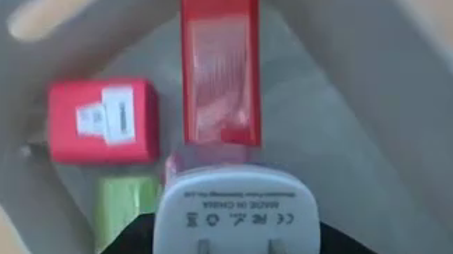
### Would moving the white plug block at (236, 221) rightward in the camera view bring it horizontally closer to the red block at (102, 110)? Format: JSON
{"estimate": "no"}

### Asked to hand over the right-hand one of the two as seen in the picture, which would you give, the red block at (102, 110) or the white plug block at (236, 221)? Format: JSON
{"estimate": "the white plug block"}

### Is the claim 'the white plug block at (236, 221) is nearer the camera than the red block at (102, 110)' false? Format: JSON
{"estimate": "no"}

